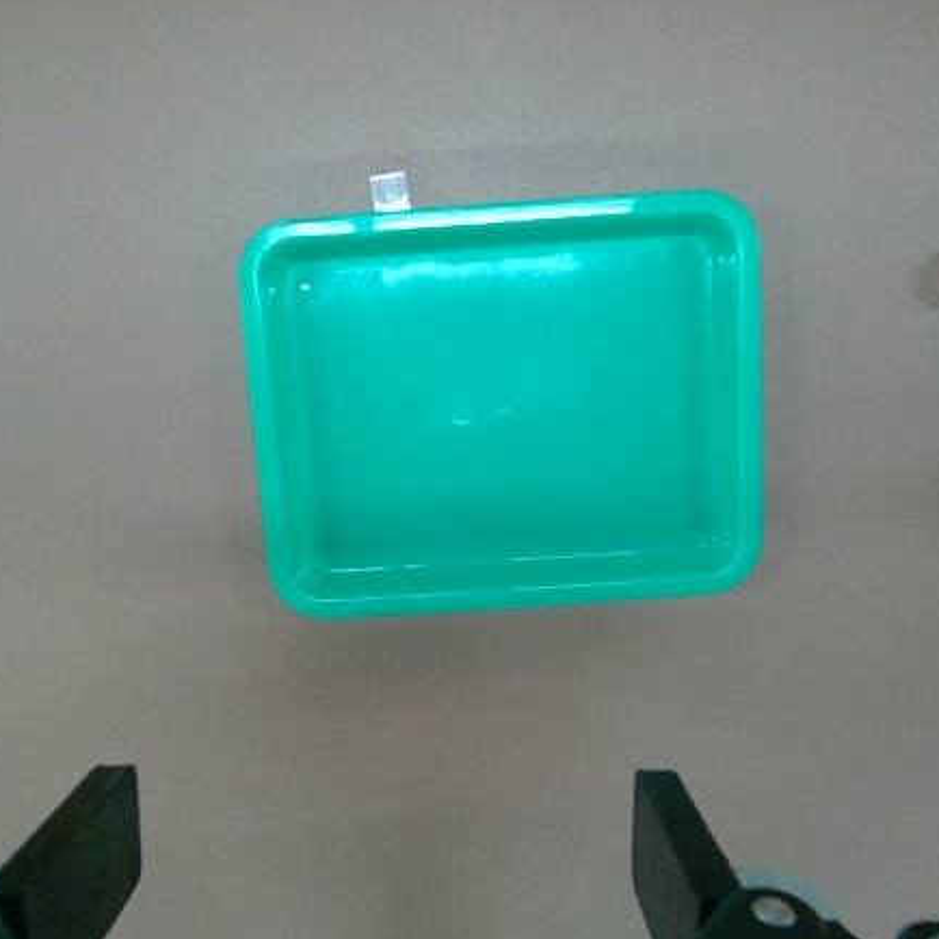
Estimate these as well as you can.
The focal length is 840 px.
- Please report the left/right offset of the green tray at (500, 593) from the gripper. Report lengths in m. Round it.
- 0.05 m to the right
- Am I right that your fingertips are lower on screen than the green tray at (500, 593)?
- yes
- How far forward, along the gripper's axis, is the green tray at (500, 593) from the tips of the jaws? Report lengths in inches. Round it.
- 16 in
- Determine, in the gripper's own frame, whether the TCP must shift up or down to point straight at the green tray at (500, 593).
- down
